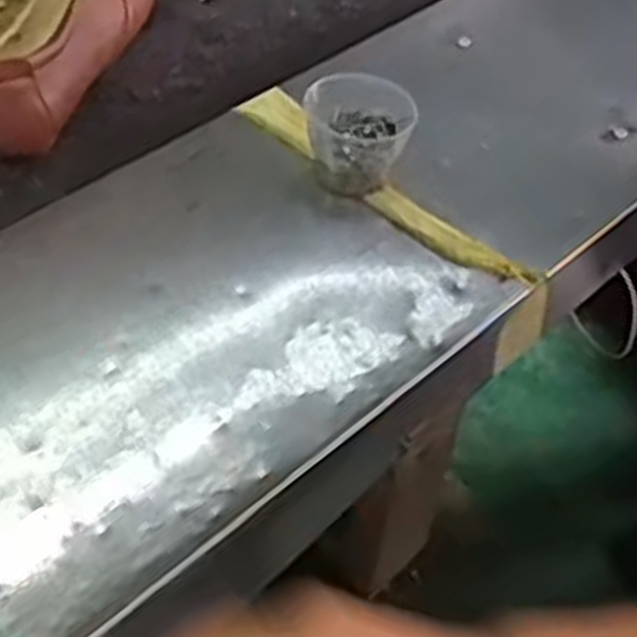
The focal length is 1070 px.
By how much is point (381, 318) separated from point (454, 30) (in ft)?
0.928

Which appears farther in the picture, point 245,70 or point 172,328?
point 245,70

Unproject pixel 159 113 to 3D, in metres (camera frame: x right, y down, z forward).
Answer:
(-0.108, -0.139, 0.719)

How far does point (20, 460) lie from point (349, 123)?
278 mm

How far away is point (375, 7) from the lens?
0.836 metres

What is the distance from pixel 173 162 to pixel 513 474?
35.13 inches

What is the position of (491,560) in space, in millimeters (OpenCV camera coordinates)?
(220, 305, 1398)

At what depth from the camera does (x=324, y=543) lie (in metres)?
1.159

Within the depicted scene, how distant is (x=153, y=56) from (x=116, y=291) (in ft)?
0.895

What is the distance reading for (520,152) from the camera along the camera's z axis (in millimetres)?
682

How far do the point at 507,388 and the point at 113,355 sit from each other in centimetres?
97.7

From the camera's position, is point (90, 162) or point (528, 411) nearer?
point (90, 162)

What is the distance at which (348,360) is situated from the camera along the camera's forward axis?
1.791 ft

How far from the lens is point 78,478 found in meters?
0.493

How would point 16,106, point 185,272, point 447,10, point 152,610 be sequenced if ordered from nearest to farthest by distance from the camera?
1. point 152,610
2. point 185,272
3. point 16,106
4. point 447,10

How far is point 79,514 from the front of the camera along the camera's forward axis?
0.482 meters

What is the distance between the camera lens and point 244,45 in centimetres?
78.9

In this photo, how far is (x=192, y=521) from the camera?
48.0 cm

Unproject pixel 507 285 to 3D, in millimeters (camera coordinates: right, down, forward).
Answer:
(103, -18, 586)

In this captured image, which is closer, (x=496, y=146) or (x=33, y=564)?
(x=33, y=564)

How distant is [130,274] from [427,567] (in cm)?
93.8

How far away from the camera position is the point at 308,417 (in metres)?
0.520

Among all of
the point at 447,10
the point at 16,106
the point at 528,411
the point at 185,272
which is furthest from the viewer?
the point at 528,411
